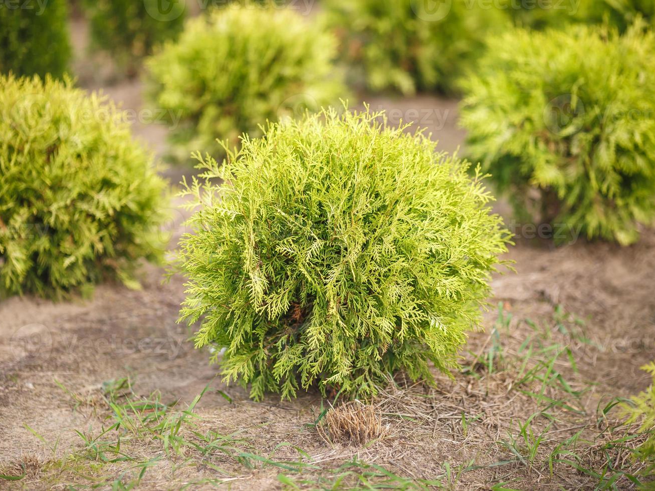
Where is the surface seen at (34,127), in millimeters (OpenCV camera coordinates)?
(-2146, -867, 4392)

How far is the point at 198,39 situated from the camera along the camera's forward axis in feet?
21.4

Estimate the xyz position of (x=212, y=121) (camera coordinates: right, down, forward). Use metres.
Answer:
(-1.31, -1.41, 6.78)

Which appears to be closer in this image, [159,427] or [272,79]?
[159,427]

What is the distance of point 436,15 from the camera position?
27.2 ft

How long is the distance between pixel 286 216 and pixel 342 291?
49cm

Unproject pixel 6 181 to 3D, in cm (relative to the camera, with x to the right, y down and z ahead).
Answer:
(-232, -46, 435)

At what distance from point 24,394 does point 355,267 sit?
2273 millimetres

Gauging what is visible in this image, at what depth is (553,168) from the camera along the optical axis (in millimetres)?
5230

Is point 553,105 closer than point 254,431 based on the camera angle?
No

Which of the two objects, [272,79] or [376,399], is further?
[272,79]

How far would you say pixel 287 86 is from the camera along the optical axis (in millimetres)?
6883

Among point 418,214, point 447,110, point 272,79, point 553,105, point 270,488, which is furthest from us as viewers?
point 447,110

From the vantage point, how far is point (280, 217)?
3.21 meters

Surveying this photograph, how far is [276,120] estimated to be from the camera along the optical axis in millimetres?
6864

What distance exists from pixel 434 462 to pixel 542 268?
9.52ft

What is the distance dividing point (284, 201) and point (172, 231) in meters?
2.14

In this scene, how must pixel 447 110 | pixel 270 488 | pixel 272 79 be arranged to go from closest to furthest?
pixel 270 488
pixel 272 79
pixel 447 110

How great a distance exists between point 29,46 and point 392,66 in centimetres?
470

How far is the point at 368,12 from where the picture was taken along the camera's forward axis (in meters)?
8.35

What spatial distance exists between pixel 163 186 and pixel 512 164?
3.11m

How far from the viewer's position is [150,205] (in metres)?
4.81

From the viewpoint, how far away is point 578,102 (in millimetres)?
5221
